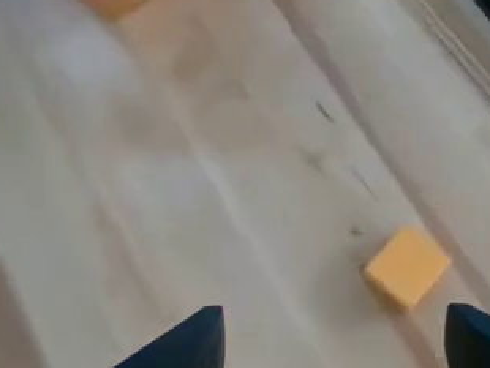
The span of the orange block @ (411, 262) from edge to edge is 1.4 inches.
